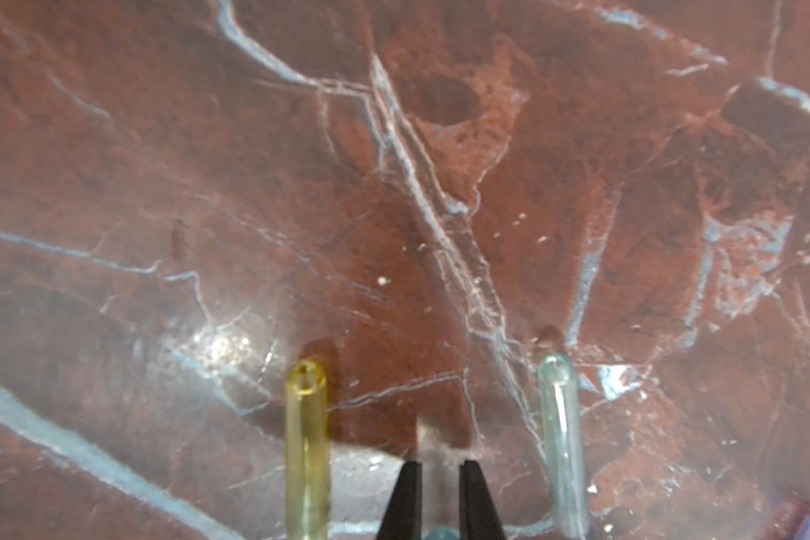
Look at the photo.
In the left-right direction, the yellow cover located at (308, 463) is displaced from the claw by 1.2 inches to the left.
